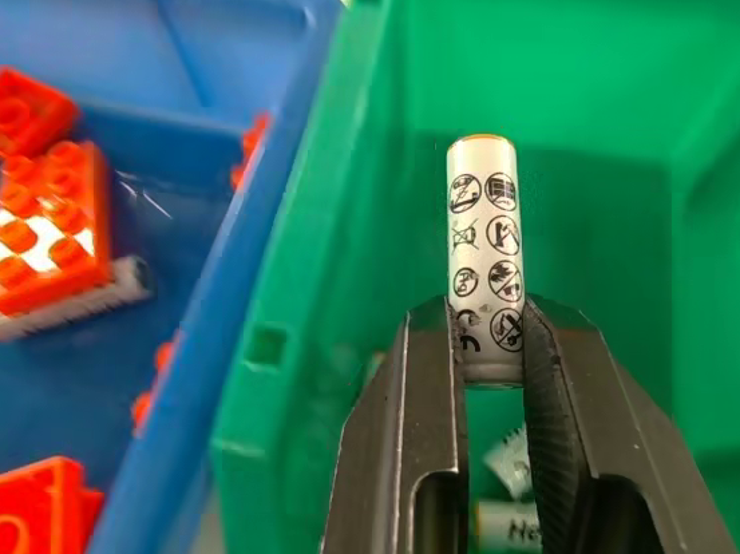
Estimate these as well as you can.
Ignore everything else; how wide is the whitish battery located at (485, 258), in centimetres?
Around 1.3cm, I'd say.
